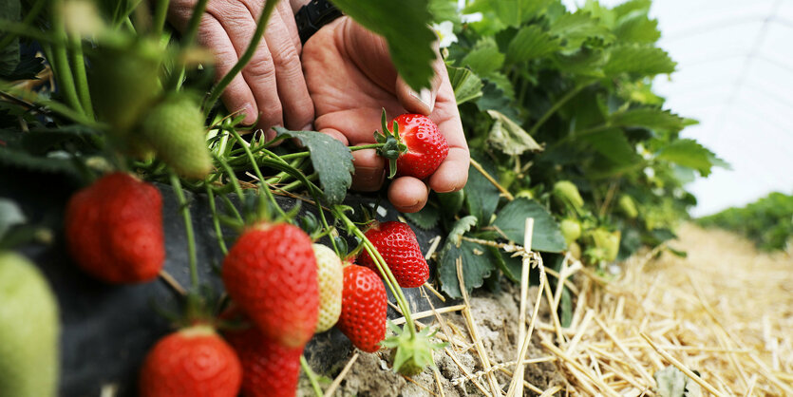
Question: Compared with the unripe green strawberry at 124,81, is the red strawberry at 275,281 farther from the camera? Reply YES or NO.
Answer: YES.

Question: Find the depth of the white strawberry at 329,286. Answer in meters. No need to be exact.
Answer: Approx. 0.23 meters.

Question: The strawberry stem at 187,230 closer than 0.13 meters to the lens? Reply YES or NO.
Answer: NO.

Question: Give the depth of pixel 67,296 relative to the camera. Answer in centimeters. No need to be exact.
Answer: Approx. 19 centimeters.

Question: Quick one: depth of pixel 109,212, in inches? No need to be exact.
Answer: Approx. 7 inches.

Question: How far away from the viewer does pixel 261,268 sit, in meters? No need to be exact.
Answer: Approx. 0.19 meters.

